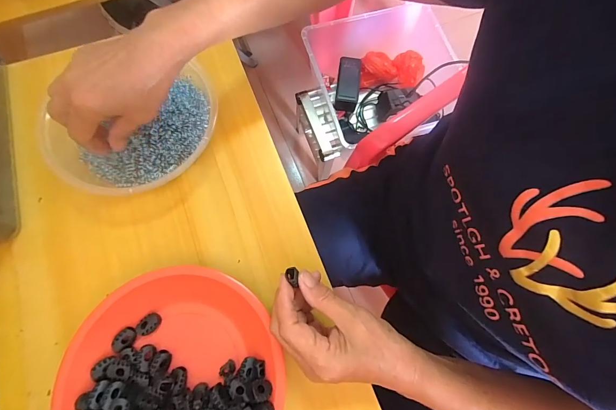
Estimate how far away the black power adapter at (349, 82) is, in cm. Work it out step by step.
Endpoints: (352, 57), (344, 113)
True span ≈ 13.6 cm
Span in the image = √((352 - 344)² + (113 - 57)²) = 57 px
Focal length ≈ 310 px
Distance from the camera = focal length · true span / span in the image = 310 · 13.6 / 57 = 74.0 cm
